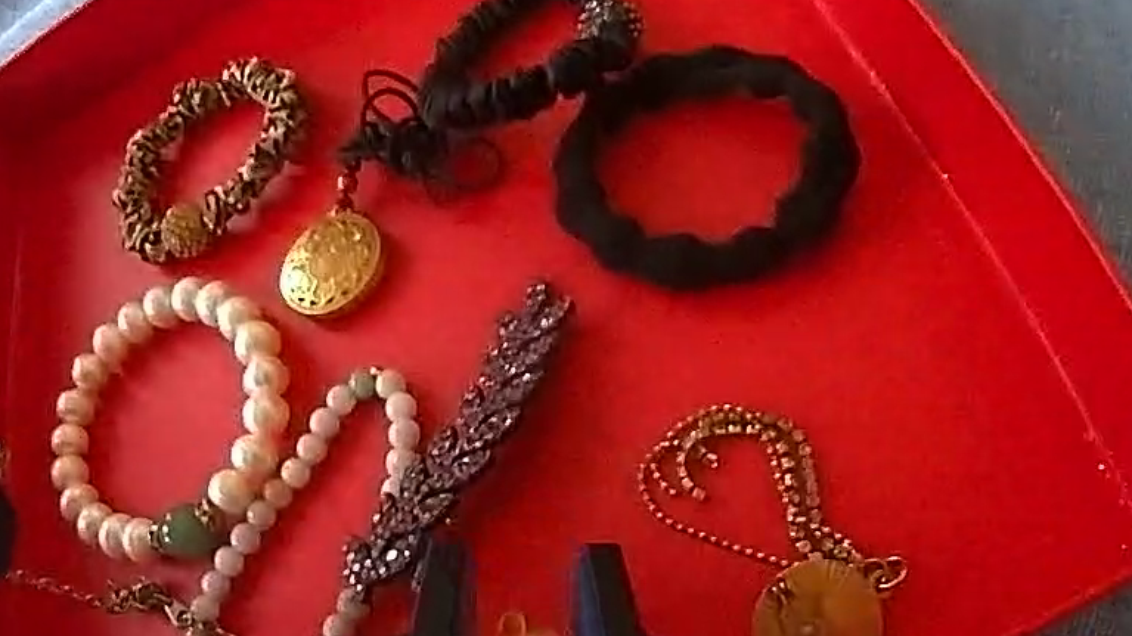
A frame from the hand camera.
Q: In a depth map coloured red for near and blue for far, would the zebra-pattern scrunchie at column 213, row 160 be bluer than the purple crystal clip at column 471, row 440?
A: Yes.
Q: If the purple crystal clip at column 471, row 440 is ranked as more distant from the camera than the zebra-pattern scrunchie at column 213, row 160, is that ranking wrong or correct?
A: Wrong.
